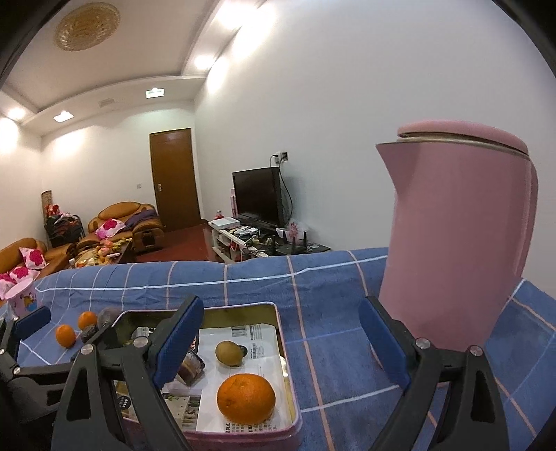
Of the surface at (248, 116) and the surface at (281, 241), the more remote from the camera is the surface at (248, 116).
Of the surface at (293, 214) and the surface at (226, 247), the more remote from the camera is the surface at (226, 247).
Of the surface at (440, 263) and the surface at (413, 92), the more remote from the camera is the surface at (413, 92).
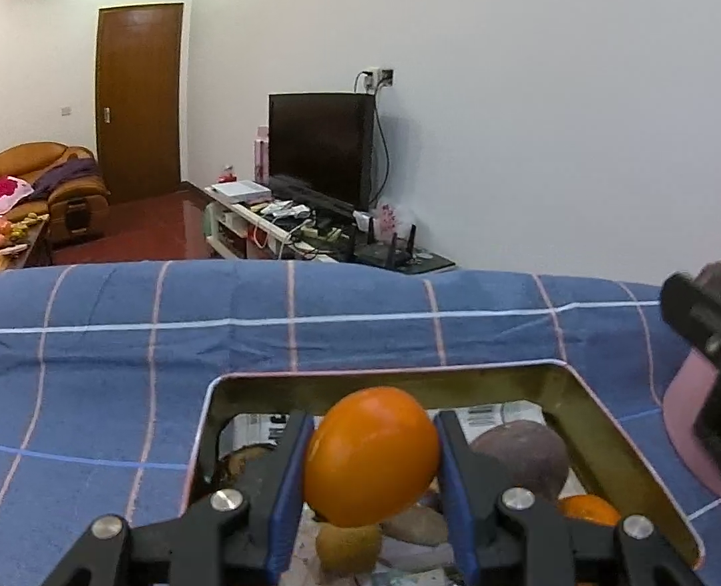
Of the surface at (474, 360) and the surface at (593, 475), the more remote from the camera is the surface at (474, 360).
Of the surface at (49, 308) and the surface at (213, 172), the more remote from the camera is the surface at (213, 172).
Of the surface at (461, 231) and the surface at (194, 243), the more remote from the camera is the surface at (194, 243).
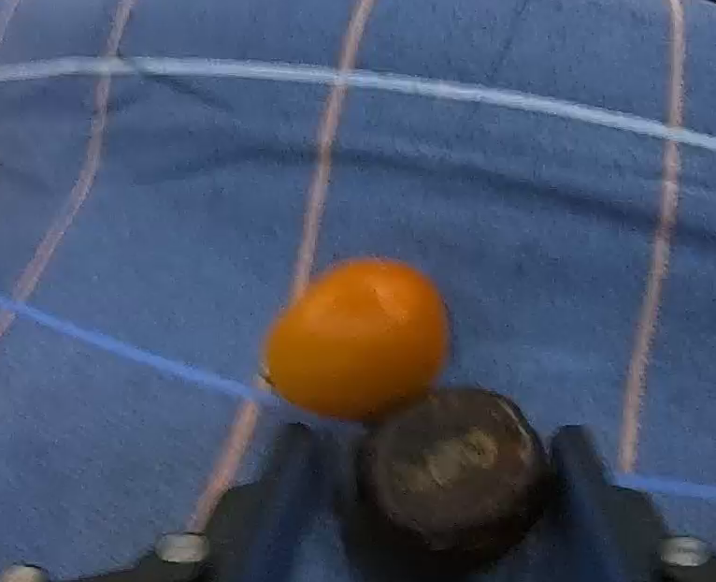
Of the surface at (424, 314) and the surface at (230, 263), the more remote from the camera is the surface at (230, 263).
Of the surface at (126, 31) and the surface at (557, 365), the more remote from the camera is the surface at (126, 31).
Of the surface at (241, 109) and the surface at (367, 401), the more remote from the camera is the surface at (241, 109).
